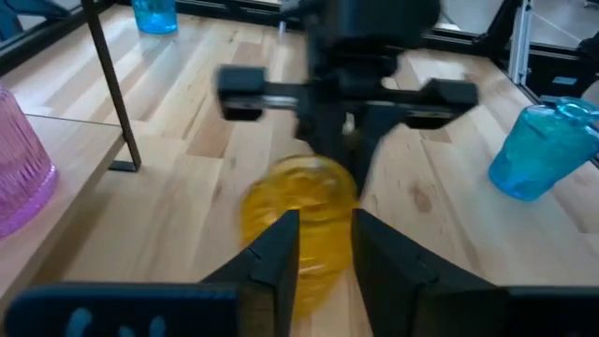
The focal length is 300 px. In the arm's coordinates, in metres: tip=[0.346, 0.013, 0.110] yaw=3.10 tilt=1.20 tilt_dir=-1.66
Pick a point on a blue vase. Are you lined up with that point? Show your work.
Blue vase: pixel (552, 140)
Where the gripper would land if lowered straight down: below the image
Gap right in the image ≈ 0.221 m
Gap up in the image ≈ 0.149 m
Image right, in the arm's axes = (cos(yaw), sin(yaw)) = (cos(3.10), sin(3.10)) = (-0.999, 0.042)
Image up, in the arm's axes = (-sin(yaw), cos(yaw)) = (-0.042, -0.999)
Move = gap right × image right + gap up × image up = 0.221 × (-0.999, 0.042) + 0.149 × (-0.042, -0.999) = (-0.227, -0.140) m
Target = tip + move = (0.346, 0.013) + (-0.227, -0.140) = (0.119, -0.127) m
Distance to move = √((-0.227)² + (-0.140)²) = 0.267 m
Lined up (within 0.02 m)? 0.267 ≥ 0.02, so no
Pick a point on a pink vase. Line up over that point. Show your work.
Pink vase: pixel (28, 169)
Where the gripper would land if lowered straight down: below the image
Gap right in the image ≈ -0.168 m
Gap up in the image ≈ 0.064 m
Image right, in the arm's axes = (cos(yaw), sin(yaw)) = (cos(3.10), sin(3.10)) = (-0.999, 0.042)
Image up, in the arm's axes = (-sin(yaw), cos(yaw)) = (-0.042, -0.999)
Move = gap right × image right + gap up × image up = -0.168 × (-0.999, 0.042) + 0.064 × (-0.042, -0.999) = (0.165, -0.071) m
Target = tip + move = (0.346, 0.013) + (0.165, -0.071) = (0.511, -0.058) m
Distance to move = √(0.165² + (-0.071)²) = 0.180 m
Already lined up (within 0.02 m)? 0.180 ≥ 0.02, so no
